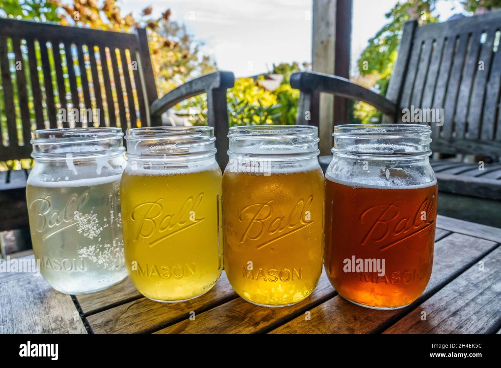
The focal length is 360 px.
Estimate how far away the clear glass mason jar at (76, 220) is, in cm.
27.9
